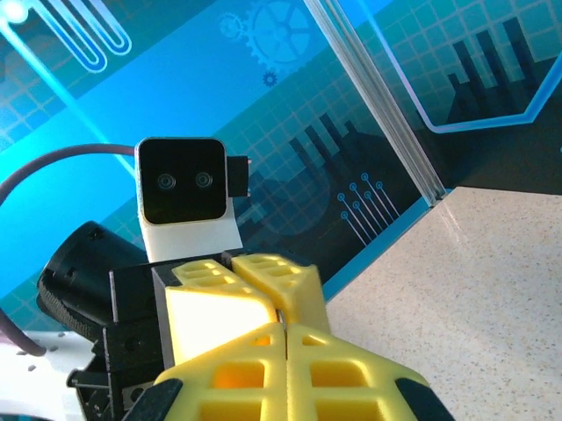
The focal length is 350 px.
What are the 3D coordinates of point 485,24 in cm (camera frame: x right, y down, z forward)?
(28.5, -26.7, 47.8)

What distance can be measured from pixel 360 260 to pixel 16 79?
2.433 feet

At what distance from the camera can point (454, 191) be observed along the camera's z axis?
754 mm

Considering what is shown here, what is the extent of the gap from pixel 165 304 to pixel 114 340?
4.8cm

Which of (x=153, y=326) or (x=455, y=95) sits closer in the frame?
(x=153, y=326)

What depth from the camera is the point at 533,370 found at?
376 millimetres

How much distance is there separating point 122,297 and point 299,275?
0.279ft

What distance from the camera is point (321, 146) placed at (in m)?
0.751

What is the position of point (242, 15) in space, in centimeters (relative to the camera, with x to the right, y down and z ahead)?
(-7.7, -39.1, 67.0)

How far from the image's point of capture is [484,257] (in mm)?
548

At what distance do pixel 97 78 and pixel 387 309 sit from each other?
65.6 centimetres

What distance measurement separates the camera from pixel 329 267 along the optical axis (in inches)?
31.34

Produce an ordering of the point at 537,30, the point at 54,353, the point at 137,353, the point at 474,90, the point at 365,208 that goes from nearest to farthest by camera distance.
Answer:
the point at 137,353 → the point at 54,353 → the point at 537,30 → the point at 474,90 → the point at 365,208

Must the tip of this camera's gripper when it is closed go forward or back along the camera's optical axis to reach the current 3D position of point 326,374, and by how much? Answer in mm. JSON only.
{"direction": "back", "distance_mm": 21}

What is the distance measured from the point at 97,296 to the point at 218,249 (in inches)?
3.55

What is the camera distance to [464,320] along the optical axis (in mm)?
479

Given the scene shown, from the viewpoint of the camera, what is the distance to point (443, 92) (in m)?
0.621

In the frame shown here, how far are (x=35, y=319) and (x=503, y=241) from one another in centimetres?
83.7

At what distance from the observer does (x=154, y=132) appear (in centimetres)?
65.1

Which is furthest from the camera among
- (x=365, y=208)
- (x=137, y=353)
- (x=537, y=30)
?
(x=365, y=208)

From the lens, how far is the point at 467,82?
0.563 metres

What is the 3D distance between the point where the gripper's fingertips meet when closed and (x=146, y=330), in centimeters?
8.9

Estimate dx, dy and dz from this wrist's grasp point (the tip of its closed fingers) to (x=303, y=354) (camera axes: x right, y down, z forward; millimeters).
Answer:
(3, -5, -21)

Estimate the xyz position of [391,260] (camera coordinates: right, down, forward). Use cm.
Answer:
(22.0, 9.3, 69.5)

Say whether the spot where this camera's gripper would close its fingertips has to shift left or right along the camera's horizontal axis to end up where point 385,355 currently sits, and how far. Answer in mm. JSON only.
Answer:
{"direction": "right", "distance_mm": 153}

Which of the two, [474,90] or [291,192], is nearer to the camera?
[474,90]

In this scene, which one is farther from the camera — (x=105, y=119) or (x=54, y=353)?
(x=105, y=119)
